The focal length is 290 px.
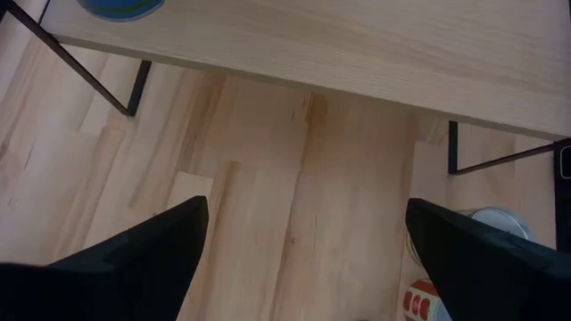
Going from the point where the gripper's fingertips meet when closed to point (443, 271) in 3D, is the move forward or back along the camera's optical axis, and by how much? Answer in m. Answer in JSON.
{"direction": "back", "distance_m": 0.022}

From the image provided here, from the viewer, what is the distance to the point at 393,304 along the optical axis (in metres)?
0.33

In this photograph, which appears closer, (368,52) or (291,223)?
(368,52)

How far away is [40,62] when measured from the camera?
33.9 centimetres

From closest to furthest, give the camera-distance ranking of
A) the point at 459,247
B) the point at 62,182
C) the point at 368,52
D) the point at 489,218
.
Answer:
1. the point at 459,247
2. the point at 368,52
3. the point at 489,218
4. the point at 62,182

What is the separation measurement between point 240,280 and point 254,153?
0.466ft

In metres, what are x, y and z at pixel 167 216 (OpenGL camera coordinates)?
(-0.035, -0.016, -0.085)

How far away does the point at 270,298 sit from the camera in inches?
12.17

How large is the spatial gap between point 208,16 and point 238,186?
0.18 meters

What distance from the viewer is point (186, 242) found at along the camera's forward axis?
8.6cm

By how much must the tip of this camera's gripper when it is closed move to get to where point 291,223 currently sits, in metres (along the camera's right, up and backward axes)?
(-0.006, -0.049, -0.221)

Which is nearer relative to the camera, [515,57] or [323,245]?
[515,57]

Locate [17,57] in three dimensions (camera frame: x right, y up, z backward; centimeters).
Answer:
(-31.8, 12.5, -33.7)

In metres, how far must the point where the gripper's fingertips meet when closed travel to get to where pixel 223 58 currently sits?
0.15

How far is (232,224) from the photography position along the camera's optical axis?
1.056 ft

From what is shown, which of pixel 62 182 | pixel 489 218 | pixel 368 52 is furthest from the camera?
pixel 62 182

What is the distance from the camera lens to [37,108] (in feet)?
1.07

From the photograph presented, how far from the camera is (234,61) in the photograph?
0.21 meters

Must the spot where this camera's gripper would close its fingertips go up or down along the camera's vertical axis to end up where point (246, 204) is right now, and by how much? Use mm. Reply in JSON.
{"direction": "down", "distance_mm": 28}

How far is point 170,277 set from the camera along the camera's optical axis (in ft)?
0.26

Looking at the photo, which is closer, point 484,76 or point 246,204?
point 484,76

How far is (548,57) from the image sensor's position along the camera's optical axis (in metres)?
0.25

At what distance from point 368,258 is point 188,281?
0.926 ft

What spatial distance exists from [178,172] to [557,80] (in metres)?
0.37

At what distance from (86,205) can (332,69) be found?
11.47 inches

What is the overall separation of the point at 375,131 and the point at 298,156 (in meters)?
0.11

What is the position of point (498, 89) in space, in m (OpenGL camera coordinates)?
(0.172, 0.060, -0.234)
